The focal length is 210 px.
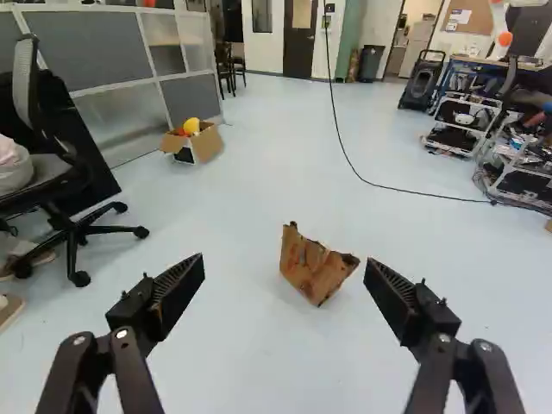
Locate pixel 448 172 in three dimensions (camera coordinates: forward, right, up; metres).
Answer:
(2.075, 1.674, 0.437)

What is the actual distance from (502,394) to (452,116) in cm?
315.8

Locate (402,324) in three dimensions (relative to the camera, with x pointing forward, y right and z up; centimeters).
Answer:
(12.4, 7.2, -6.6)

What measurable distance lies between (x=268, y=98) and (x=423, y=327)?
4.909 metres

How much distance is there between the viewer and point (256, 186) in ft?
5.805

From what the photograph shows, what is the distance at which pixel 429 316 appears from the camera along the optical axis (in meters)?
0.116

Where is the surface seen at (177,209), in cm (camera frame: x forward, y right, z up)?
(151.2, -77.9, 4.9)

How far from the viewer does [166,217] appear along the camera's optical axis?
4.718ft

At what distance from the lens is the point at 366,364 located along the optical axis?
814 millimetres

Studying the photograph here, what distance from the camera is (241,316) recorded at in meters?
0.948

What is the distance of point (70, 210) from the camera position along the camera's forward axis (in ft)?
4.667

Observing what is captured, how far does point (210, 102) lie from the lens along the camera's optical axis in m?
2.626

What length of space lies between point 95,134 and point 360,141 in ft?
9.039

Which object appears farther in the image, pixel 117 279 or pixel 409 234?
pixel 409 234

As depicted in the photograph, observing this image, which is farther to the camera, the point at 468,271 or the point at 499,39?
the point at 499,39

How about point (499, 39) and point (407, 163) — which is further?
point (499, 39)

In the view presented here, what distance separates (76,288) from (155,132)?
1705 mm

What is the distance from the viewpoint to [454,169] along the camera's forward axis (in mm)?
2138

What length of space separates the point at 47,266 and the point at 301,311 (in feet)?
4.649

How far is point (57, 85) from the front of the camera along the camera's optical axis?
1091 millimetres

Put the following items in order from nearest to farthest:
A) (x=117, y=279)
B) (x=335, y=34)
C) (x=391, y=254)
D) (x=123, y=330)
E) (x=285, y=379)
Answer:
(x=123, y=330)
(x=285, y=379)
(x=117, y=279)
(x=391, y=254)
(x=335, y=34)

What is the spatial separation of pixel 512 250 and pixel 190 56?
10.540 ft

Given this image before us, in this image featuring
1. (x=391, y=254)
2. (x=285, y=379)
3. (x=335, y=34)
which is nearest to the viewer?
(x=285, y=379)
